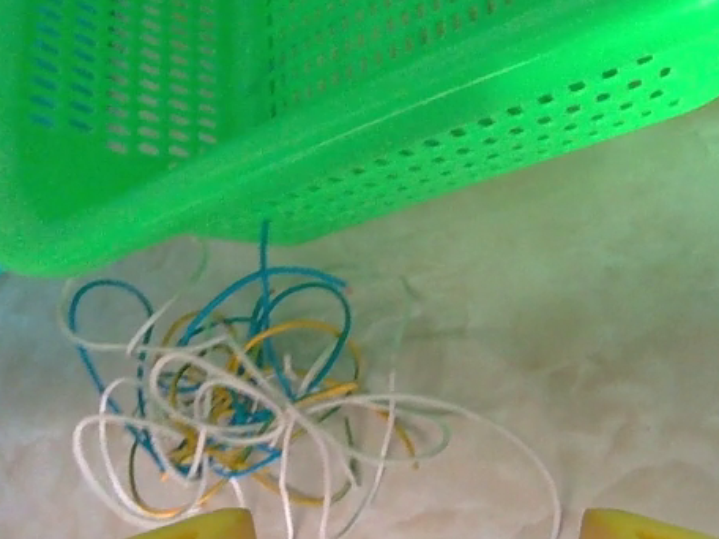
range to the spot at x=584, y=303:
176 mm
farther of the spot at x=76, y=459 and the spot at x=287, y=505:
The spot at x=76, y=459
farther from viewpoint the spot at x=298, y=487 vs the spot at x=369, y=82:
The spot at x=298, y=487
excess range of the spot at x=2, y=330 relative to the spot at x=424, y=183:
168 mm
